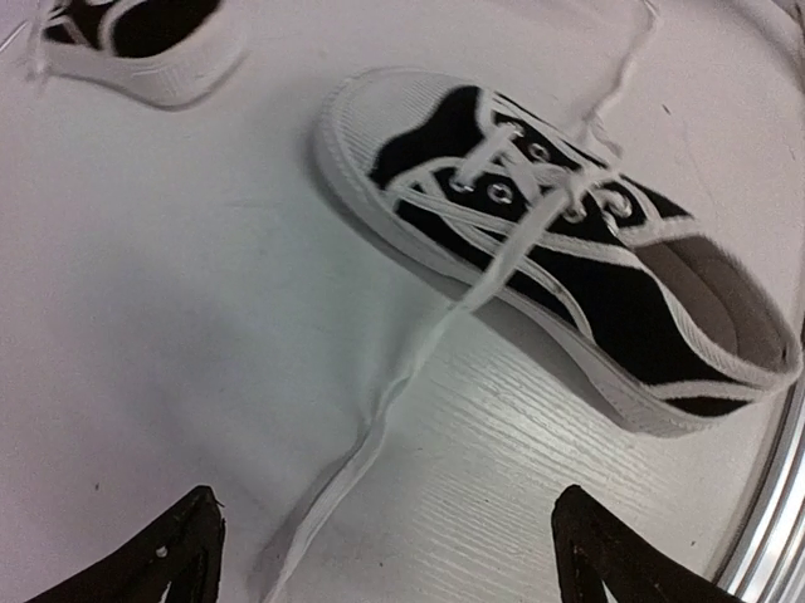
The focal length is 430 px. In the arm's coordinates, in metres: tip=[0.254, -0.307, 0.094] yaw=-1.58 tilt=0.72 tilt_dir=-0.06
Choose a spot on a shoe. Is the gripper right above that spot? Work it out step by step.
Shoe: pixel (432, 156)
Where the gripper would land: (385, 464)
Error right in the image ≈ 0.019 m
Error up in the image ≈ 0.126 m
Image right, in the arm's axes = (cos(yaw), sin(yaw)) = (cos(-1.58), sin(-1.58)) = (-0.009, -1.000)
Image up, in the arm's axes = (-sin(yaw), cos(yaw)) = (1.000, -0.009)
Move = error right × image right + error up × image up = 0.019 × (-0.009, -1.000) + 0.126 × (1.000, -0.009) = (0.126, -0.020) m
Goal = tip + move = (0.254, -0.307) + (0.126, -0.020) = (0.380, -0.327) m
Length of the move = √(0.126² + (-0.020)²) = 0.128 m
Lined up (within 0.02 m)? 0.128 ≥ 0.02, so no
